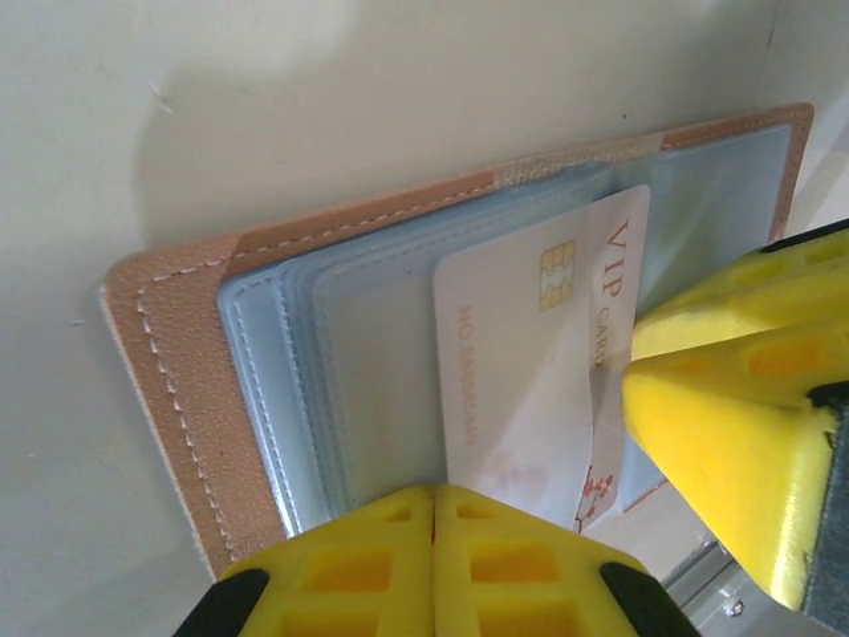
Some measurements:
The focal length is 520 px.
Operator: Does the end effector have to travel left to line up with the white VIP card at (x=511, y=295)? (Y/N)
Robot: N
Operator: Report the depth value at the white VIP card at (x=511, y=295). Reply in plain English.
Robot: Estimated at 8.9 cm.
Operator: For the white VIP card at (x=511, y=295), give the up-or-down offset from the gripper's boresight in the wrist image. Reply in plain English.
Robot: Looks like 3.7 cm up.
